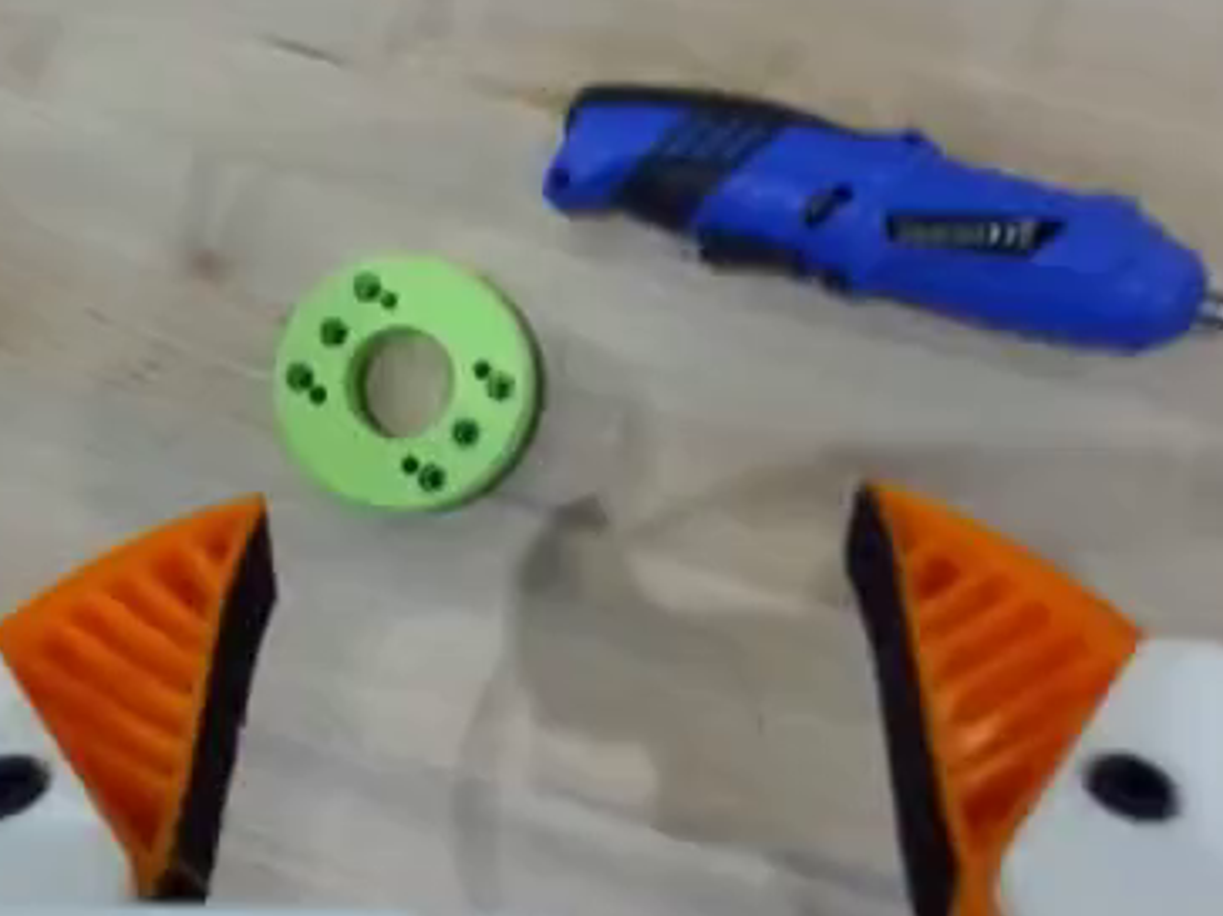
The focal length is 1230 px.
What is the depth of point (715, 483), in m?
0.416
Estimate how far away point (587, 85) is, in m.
0.429
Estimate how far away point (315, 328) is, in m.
0.417
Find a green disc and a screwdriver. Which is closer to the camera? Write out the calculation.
Green disc: at (405, 388), depth ~ 42.9 cm
Screwdriver: at (870, 210), depth ~ 37.4 cm
Comparison: 37.4 < 42.9
Closer: screwdriver
